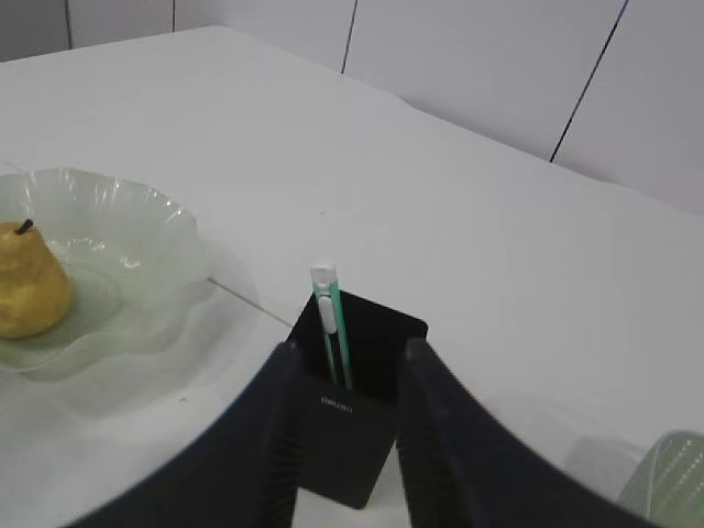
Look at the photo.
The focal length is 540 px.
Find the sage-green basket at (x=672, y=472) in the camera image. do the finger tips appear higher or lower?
In the camera image, the finger tips appear higher than the sage-green basket at (x=672, y=472).
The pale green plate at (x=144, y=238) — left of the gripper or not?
Yep
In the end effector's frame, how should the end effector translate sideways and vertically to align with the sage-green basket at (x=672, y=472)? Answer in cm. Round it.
The gripper should go 20 centimeters to the right and 19 centimeters down.
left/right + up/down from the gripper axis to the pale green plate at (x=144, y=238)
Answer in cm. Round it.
To center the pale green plate at (x=144, y=238) on the tool axis, the gripper moves 17 centimeters to the left and 12 centimeters down.
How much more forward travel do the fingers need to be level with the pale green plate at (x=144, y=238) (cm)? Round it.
Approximately 33 centimeters.
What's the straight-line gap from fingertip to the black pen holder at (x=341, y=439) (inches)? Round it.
About 8 inches straight-line.
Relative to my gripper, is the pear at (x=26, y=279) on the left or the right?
Going by the photo, left.
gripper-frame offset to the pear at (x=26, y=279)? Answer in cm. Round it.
Using the gripper's own axes, the move from the fingertips to the pear at (x=26, y=279) is 21 centimeters to the left, 10 centimeters down and 22 centimeters forward.
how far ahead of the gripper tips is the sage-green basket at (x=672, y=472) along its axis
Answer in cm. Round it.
Around 14 centimeters forward.
